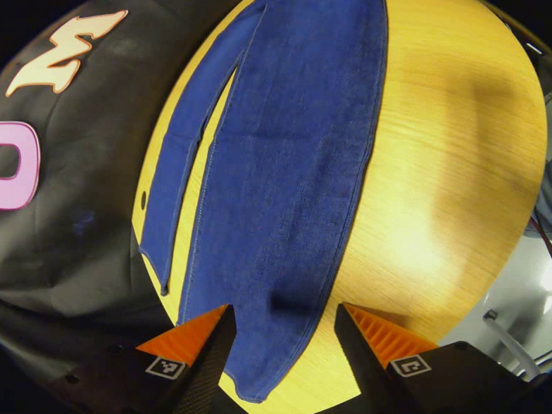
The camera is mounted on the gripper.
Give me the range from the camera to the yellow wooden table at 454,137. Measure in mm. 97 mm.
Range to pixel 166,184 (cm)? 37 cm.
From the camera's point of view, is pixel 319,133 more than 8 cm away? Yep.
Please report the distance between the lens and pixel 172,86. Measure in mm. 532 mm.
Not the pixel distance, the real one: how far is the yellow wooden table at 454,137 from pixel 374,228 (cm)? 9 cm.
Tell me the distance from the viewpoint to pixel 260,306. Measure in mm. 192 mm.
